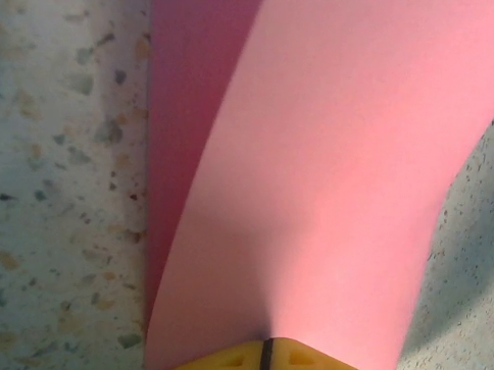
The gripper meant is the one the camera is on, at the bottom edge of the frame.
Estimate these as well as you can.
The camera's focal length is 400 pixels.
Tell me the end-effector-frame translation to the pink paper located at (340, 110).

Right: 0.016 m; up: 0.054 m; forward: 0.019 m

